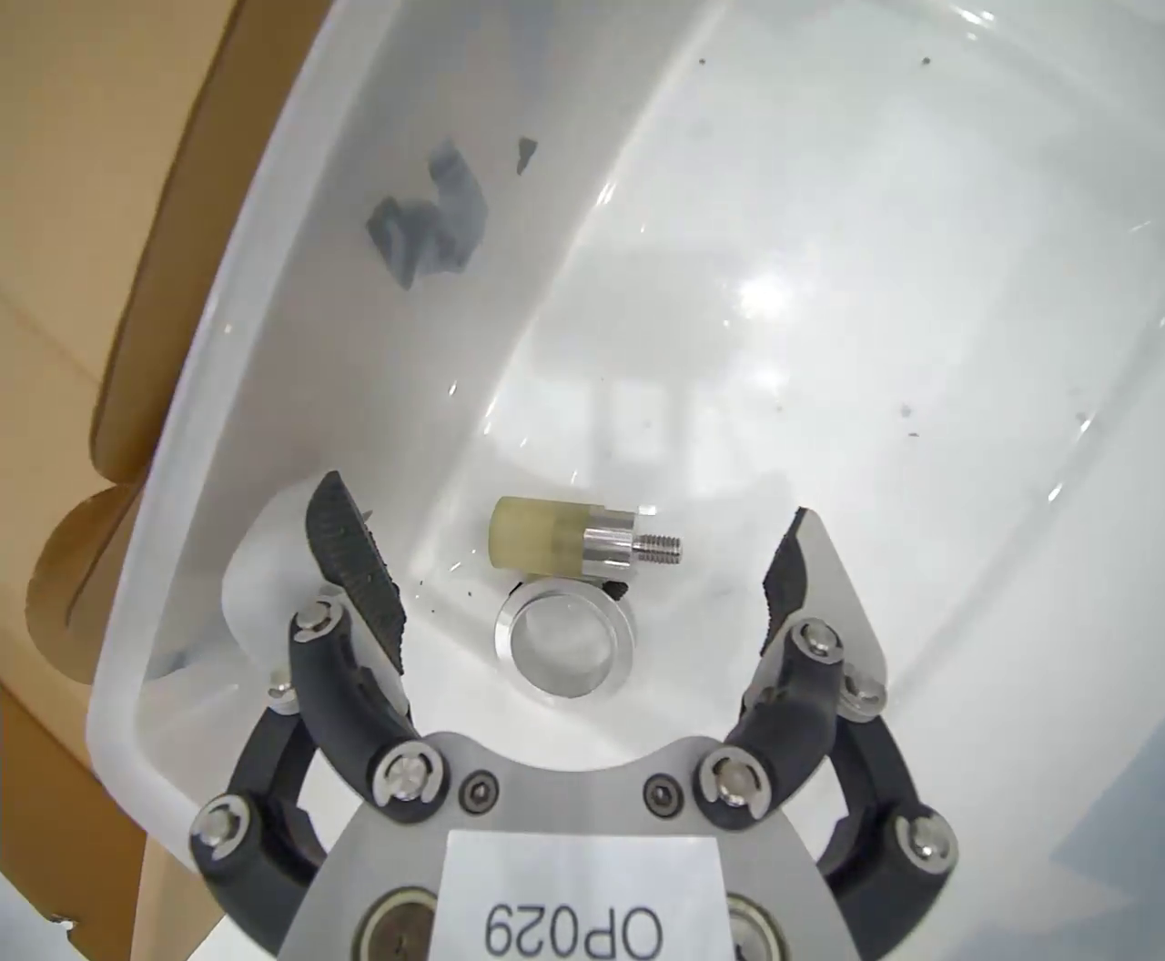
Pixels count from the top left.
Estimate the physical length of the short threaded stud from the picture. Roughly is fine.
70 millimetres
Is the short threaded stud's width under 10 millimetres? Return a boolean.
false
